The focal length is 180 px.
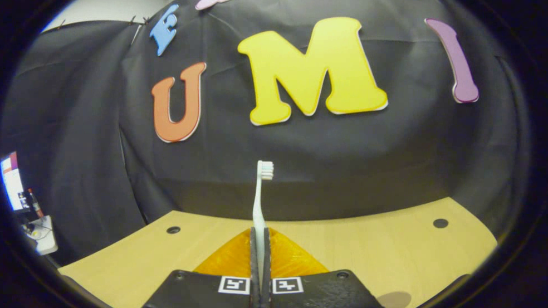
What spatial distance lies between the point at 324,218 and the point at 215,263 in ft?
1.669

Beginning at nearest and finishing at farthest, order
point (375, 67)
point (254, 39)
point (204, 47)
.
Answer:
point (375, 67), point (254, 39), point (204, 47)

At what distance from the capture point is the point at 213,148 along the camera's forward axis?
1.820ft

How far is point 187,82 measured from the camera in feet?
1.821

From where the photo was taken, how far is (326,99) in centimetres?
41.5

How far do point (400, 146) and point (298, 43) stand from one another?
0.410 metres

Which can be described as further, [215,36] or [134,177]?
[134,177]

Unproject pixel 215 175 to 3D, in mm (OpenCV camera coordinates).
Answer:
(-196, 83, 567)

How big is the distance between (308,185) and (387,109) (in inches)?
12.28

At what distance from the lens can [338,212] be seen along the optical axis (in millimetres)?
499

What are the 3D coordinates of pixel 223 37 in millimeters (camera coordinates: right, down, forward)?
(-169, -462, 476)

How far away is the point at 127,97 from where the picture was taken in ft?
2.108

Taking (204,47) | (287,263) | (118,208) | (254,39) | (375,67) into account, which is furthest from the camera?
(118,208)

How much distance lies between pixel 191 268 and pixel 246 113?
1.700 ft

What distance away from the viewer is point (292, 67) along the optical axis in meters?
0.422

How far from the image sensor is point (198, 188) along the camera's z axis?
60.7 centimetres

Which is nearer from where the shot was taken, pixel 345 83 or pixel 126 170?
pixel 345 83

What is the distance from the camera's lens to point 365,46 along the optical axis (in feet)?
1.092

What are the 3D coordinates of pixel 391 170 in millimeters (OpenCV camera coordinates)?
(315, 51, 399)

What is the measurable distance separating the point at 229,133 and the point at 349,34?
488 millimetres

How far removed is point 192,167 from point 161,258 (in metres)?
0.385

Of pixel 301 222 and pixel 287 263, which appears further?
pixel 301 222

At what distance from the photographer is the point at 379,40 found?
310mm
